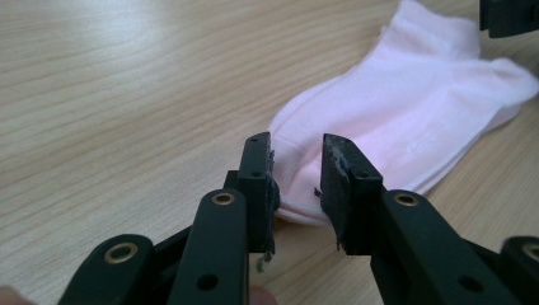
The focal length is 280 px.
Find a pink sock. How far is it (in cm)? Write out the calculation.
Position in the image: (415, 103)
Edges: (343, 75), (437, 181)
Apparent span = √((437 - 343)² + (181 - 75)²) = 142 px
Real span ≈ 7.1 cm
Distance from the camera = focal length × real span / apparent span = 280 × 7.1 / 142 = 14.0 cm
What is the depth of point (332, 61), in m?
0.169
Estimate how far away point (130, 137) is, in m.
0.115
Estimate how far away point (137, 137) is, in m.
0.116
